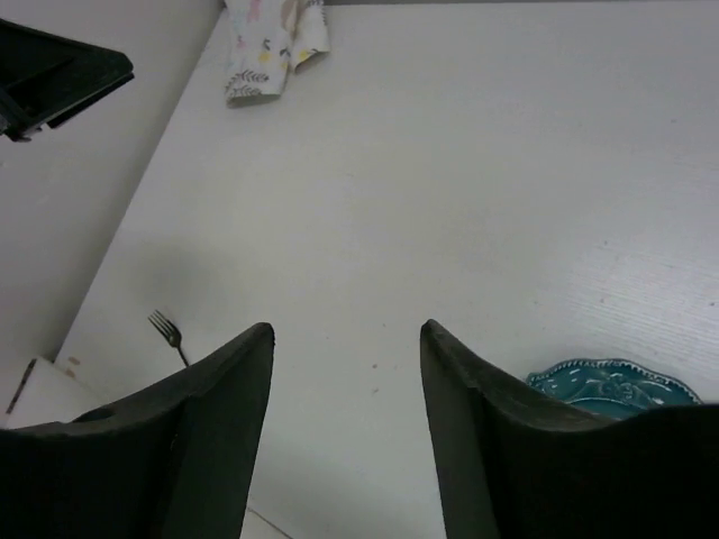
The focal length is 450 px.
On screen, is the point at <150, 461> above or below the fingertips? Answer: Below
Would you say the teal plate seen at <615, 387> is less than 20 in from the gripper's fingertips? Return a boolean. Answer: True
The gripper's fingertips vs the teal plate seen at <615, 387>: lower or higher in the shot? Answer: Higher
